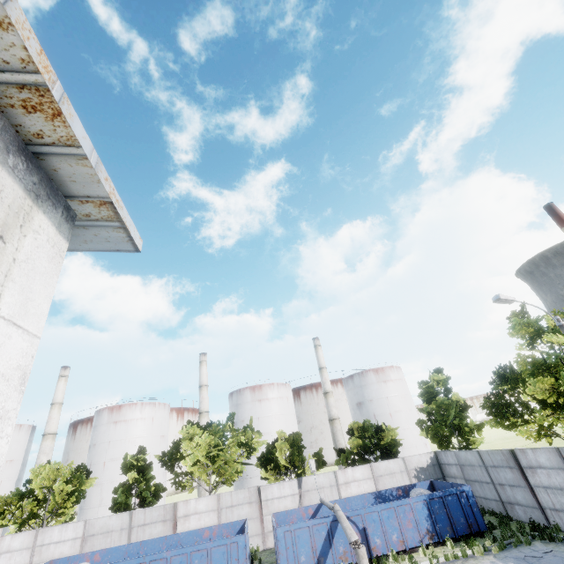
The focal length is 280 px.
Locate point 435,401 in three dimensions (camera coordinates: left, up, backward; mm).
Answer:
(-14136, -10976, -25922)

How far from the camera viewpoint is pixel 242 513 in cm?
2083

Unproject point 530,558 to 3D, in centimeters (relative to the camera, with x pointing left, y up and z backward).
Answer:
(-1102, -1227, -1252)

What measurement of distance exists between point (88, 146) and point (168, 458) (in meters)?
30.9

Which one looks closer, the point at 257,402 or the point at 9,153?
the point at 9,153

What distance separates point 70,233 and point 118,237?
496 mm

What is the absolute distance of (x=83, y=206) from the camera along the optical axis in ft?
8.87

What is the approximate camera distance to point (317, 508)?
19.1 metres

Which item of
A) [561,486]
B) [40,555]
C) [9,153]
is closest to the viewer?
[9,153]

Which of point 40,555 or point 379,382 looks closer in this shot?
point 40,555

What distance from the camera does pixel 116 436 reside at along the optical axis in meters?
47.7

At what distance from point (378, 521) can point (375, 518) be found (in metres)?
0.18

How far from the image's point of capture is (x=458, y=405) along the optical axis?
25016mm

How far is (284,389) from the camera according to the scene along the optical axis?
2189 inches

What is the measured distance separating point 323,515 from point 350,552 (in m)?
4.39

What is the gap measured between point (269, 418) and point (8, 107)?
55554 millimetres

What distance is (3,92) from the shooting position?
186 cm

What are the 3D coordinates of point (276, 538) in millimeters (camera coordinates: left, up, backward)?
(302, -13490, -14859)

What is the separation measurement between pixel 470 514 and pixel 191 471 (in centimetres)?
2148

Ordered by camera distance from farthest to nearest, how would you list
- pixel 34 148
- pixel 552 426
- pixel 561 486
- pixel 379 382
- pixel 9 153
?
pixel 379 382 → pixel 552 426 → pixel 561 486 → pixel 34 148 → pixel 9 153

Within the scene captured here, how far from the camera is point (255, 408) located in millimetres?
51906

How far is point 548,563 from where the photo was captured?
467 inches

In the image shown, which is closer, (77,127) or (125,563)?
(77,127)
